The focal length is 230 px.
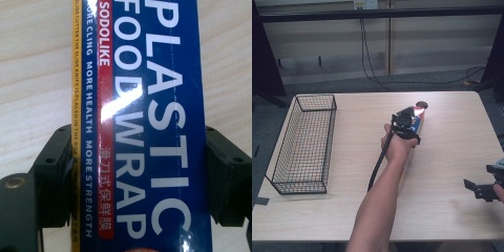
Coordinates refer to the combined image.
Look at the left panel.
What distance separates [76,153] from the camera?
0.08 metres

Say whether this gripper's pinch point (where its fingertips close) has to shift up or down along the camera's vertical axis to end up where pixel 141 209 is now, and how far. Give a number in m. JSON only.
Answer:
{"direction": "down", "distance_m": 0.021}

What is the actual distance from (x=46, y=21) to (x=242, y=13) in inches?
5.14

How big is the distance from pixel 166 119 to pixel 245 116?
91mm

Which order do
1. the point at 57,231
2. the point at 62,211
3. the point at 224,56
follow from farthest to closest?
the point at 224,56
the point at 57,231
the point at 62,211

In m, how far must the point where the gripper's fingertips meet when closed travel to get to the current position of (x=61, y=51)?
0.07

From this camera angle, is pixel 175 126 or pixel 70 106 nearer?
pixel 175 126

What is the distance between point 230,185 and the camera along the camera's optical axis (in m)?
0.07

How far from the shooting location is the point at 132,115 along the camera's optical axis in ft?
0.28

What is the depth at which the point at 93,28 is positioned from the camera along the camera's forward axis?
0.287 feet

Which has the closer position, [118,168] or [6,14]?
[118,168]

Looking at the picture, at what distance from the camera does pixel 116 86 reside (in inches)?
3.33

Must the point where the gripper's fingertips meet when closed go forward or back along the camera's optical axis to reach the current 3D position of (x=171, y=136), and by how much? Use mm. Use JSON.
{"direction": "back", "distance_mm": 29}

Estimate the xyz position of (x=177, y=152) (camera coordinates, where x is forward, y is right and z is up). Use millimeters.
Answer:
(84, 19, -10)

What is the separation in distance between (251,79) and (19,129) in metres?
0.15

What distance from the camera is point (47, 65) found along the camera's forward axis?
0.446ft

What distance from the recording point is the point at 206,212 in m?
0.08

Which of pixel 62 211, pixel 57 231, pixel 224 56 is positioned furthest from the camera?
pixel 224 56

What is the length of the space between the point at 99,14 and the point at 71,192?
0.07 meters

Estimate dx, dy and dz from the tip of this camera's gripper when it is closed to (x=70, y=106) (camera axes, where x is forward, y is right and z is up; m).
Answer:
(0.021, -0.036, 0.019)

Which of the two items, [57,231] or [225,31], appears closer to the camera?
[57,231]

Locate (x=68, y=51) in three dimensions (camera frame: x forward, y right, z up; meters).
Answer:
(0.139, -0.036, 0.046)

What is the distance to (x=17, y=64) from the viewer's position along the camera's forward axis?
13.3 cm

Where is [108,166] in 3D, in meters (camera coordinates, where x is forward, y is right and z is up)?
(0.079, -0.006, -0.014)

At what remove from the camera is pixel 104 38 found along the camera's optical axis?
87 millimetres

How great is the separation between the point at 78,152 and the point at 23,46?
9.1 cm

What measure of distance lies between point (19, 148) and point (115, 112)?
0.08 meters
